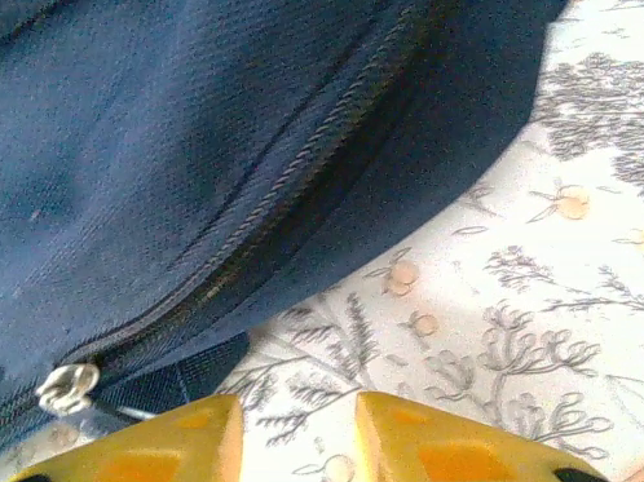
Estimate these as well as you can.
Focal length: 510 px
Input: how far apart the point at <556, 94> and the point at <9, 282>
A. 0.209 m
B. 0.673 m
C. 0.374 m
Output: A
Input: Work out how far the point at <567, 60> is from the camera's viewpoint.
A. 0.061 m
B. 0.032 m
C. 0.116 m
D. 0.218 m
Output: D
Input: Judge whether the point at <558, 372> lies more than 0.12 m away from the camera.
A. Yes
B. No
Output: A
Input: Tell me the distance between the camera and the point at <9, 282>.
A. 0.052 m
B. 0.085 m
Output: B
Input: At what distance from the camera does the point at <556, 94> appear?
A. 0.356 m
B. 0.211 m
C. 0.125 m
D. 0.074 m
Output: B
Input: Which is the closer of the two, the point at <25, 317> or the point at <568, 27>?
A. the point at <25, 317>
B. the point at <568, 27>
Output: A
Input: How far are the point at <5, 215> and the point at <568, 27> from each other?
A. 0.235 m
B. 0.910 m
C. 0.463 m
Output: A
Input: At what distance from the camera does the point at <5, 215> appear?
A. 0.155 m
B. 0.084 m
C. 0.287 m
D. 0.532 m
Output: B
